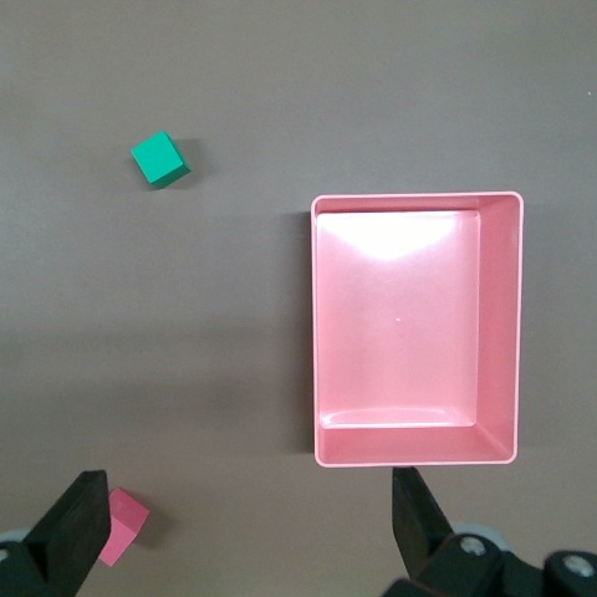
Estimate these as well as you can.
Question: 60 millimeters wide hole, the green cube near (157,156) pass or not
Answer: yes

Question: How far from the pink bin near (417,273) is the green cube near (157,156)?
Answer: about 369 millimeters

